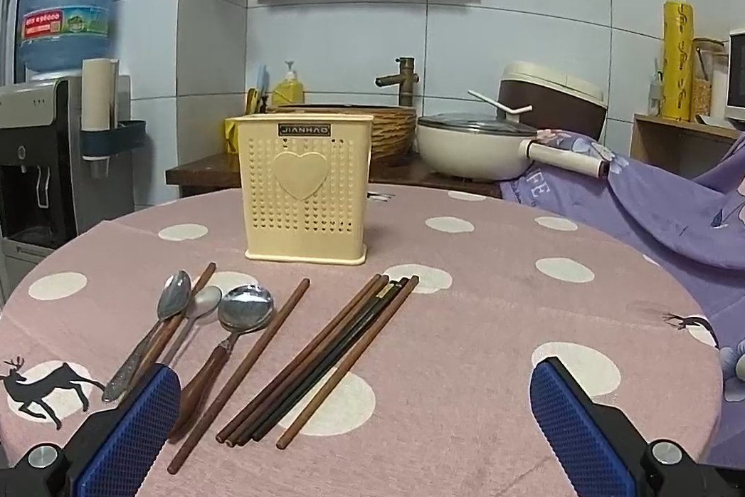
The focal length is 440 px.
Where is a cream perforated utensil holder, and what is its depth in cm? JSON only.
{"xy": [304, 166], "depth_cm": 43.3}
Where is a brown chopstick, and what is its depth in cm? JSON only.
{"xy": [208, 416], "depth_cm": 23.2}
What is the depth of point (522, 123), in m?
0.936
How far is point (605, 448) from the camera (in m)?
0.070
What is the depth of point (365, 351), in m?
0.311
